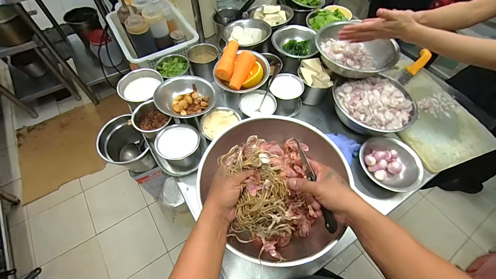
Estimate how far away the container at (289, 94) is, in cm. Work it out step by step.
Edge pixels: (286, 73), (286, 116)
Physical size ≈ 12.9 cm
Size in the image = 116 - 73 = 43 px
Focal length ≈ 230 px
Depth = focal length * physical size / size in the image = 230 * 12.9 / 43 = 69.0 cm
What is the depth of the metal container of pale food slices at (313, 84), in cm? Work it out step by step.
Edge pixels: (315, 57), (315, 105)
Physical size ≈ 14.6 cm
Size in the image = 105 - 57 = 48 px
Depth = focal length * physical size / size in the image = 230 * 14.6 / 48 = 70.0 cm
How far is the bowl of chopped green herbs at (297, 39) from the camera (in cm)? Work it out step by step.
Edge pixels: (271, 41), (314, 41)
Physical size ≈ 13.8 cm
Size in the image = 314 - 271 = 43 px
Depth = focal length * physical size / size in the image = 230 * 13.8 / 43 = 73.8 cm
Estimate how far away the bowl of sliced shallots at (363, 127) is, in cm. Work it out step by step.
Edge pixels: (333, 105), (416, 105)
Physical size ≈ 23.1 cm
Size in the image = 416 - 333 = 83 px
Depth = focal length * physical size / size in the image = 230 * 23.1 / 83 = 64.0 cm
